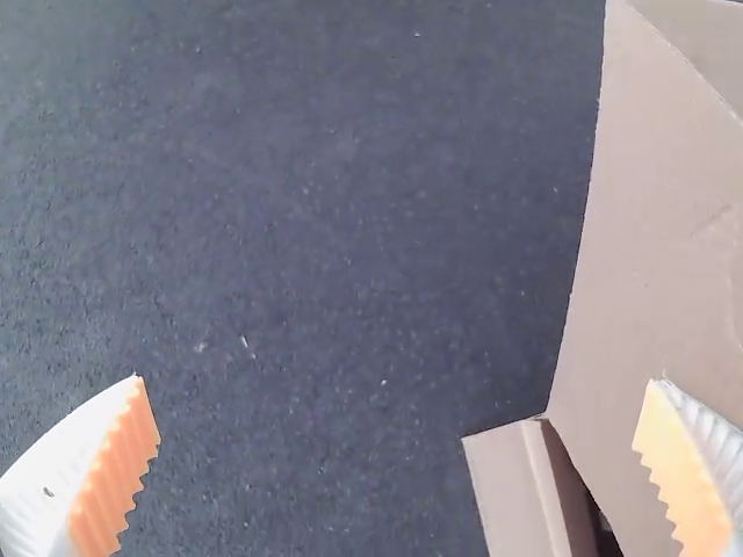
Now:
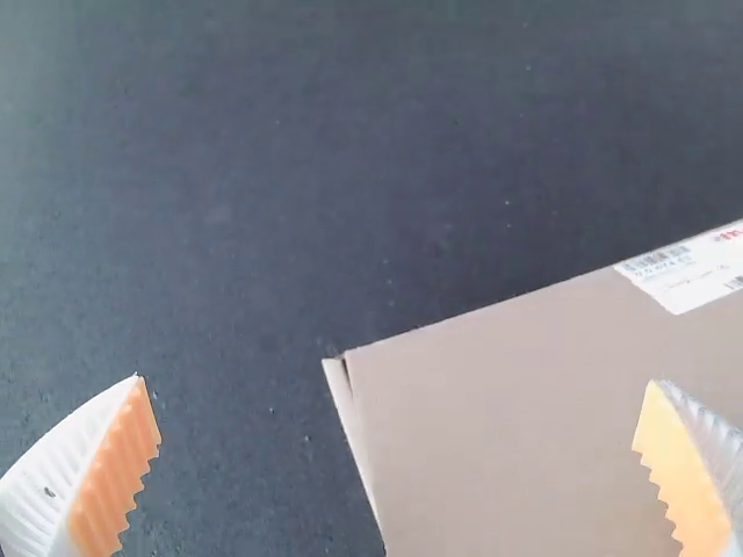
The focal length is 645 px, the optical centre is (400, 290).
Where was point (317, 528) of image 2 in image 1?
[414, 511]
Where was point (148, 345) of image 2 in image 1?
[239, 271]
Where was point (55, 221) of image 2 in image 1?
[129, 96]
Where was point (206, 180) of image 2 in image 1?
[329, 99]
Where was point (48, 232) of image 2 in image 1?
[118, 107]
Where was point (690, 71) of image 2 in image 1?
out of view
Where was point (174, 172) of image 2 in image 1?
[291, 79]
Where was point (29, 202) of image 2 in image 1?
[96, 67]
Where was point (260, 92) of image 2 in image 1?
[397, 21]
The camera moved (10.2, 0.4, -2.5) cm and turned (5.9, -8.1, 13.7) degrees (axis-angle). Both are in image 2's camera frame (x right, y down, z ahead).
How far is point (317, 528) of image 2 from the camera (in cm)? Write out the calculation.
In image 1: (414, 511)
Lens distortion: too large to triangulate
Estimated depth ~ 26.5 cm
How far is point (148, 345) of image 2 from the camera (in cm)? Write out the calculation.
In image 1: (239, 271)
Lens distortion: too large to triangulate
Estimated depth ~ 30.9 cm
